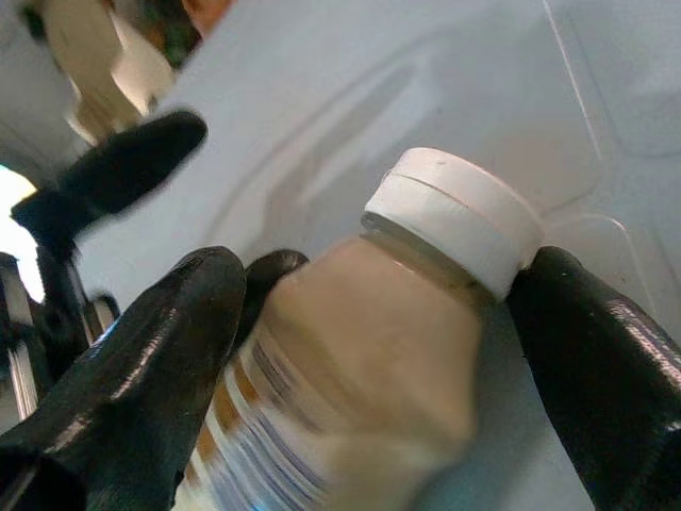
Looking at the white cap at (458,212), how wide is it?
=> 2 cm
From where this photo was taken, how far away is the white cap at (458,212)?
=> 8 cm
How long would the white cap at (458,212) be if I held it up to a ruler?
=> 3 cm
